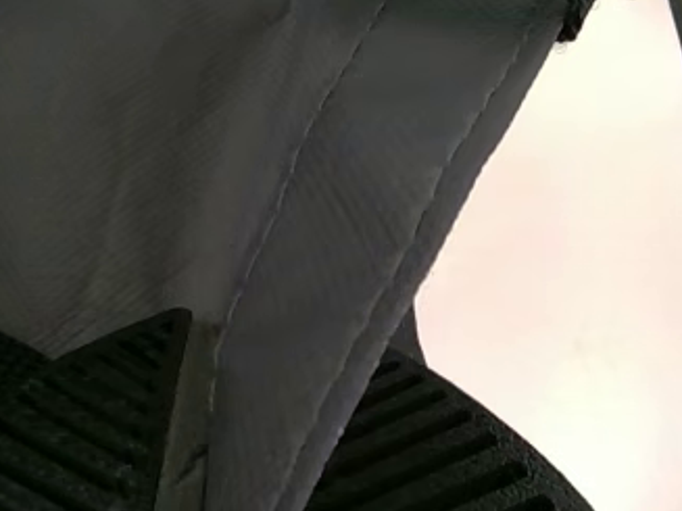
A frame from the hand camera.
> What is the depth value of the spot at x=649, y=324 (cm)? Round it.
approx. 48cm
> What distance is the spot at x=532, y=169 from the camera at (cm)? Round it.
approx. 45cm
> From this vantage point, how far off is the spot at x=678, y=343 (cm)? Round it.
approx. 49cm
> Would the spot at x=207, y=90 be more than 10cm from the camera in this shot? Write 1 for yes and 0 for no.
1
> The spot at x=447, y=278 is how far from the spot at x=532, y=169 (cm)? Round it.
approx. 9cm
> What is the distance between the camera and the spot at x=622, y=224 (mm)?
approx. 479mm
